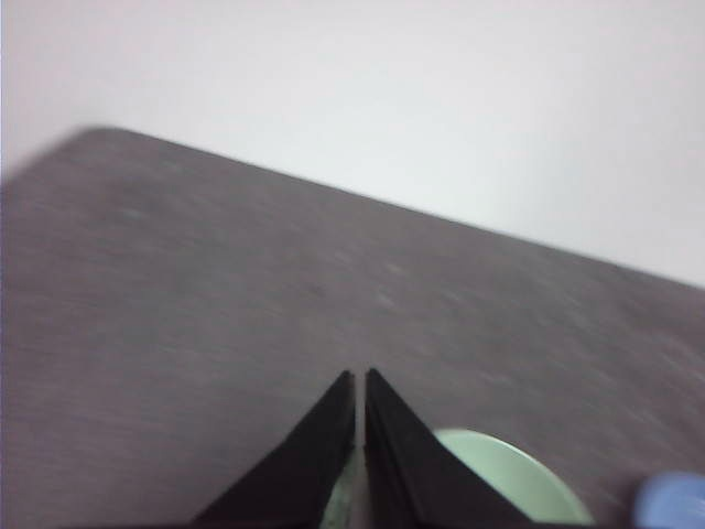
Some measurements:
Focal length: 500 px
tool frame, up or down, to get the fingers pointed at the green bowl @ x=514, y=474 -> Down.
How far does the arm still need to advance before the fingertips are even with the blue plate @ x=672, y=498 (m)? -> Roughly 0.217 m.
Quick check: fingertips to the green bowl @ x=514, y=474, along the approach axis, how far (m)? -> Roughly 0.170 m.
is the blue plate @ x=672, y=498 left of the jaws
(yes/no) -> No.
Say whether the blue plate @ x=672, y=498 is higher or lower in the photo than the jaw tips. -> Lower.
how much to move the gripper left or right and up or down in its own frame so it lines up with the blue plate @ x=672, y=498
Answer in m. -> Right 0.258 m / down 0.257 m.
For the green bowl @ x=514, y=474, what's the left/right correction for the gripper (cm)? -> Right 10.5 cm.
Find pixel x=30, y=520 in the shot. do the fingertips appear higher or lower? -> Higher.
